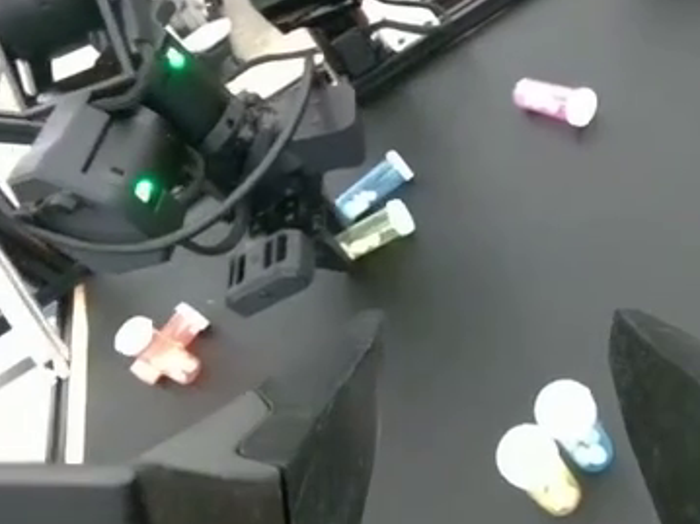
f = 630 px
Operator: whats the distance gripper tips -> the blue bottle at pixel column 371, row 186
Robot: 15.8 inches
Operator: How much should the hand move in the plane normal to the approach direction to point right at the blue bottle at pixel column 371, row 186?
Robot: 2.4 inches to the left, 3.6 inches down
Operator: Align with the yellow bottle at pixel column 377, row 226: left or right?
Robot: left
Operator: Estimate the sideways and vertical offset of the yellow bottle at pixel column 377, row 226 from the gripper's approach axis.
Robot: 2.1 inches to the left, 4.3 inches down
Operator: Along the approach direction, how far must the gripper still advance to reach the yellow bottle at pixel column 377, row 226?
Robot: 13.5 inches
